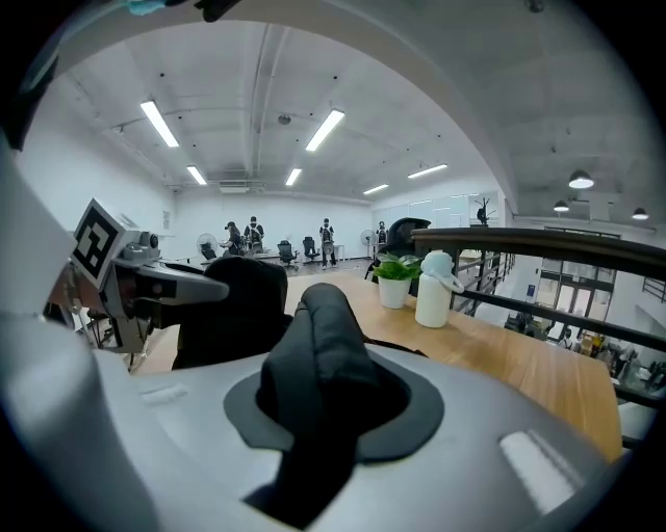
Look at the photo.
In this image, the depth of point 458,338 is roughly 0.29 m.
In this image, the depth of point 310,121 is roughly 2.74 m.
In this image, the depth of point 356,230 is roughly 6.85 m.
In this image, the depth of point 344,138 is roughly 3.48 m.
In this image, the depth of point 395,149 is roughly 3.88 m.
In this image, the depth of point 291,259 is roughly 5.59 m.
